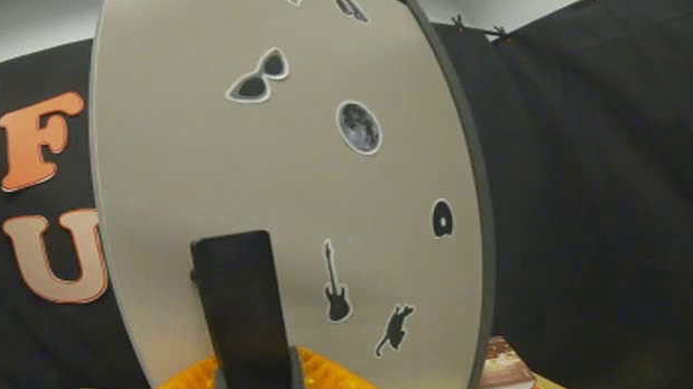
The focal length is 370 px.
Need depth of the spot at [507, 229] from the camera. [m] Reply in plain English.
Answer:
Close to 1.088 meters.
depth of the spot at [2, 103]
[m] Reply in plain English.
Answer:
The camera is 0.657 meters from the spot at [2, 103].
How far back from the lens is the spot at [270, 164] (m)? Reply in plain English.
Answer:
Approximately 0.175 meters.
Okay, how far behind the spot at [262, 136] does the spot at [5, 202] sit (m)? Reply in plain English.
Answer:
Approximately 0.456 meters.
